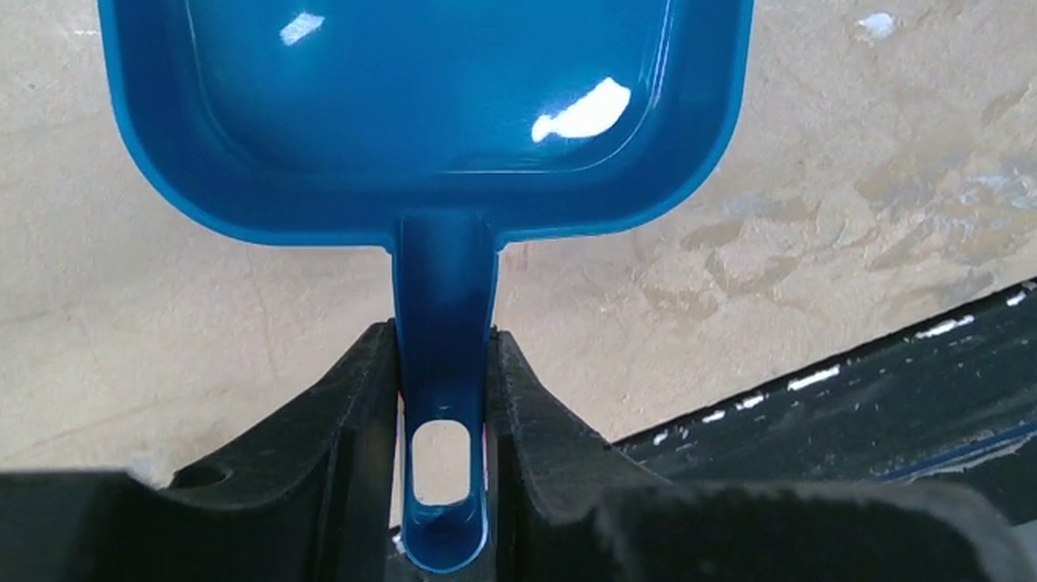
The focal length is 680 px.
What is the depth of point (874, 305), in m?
0.225
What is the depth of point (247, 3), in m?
0.136
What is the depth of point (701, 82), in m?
0.141
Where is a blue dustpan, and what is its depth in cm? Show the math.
Pixel: (427, 29)
Endpoints: (128, 145), (724, 145)
Apparent size = 724 - 128 = 596 px
Real size ≈ 11.2 cm
Distance = focal length * real size / apparent size = 680 * 11.2 / 596 = 12.8 cm
